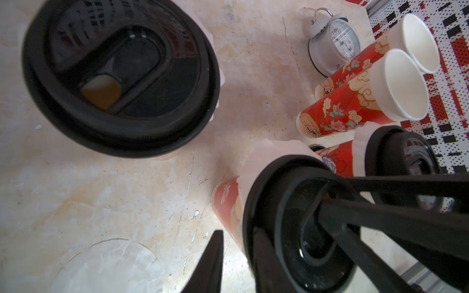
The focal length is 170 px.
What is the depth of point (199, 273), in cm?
6.4
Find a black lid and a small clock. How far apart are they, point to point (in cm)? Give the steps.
Black lid: at (139, 43), depth ≈ 7.9 cm
Small clock: at (334, 43), depth ≈ 37.0 cm
Difference across the image ≈ 31.5 cm
Depth difference = 37.0 − 7.9 = 29.1 cm
Total distance = √(difference across the image² + depth difference²) = √(31.5² + 29.1²) = 42.9 cm
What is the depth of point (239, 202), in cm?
11.7
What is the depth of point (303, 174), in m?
0.10
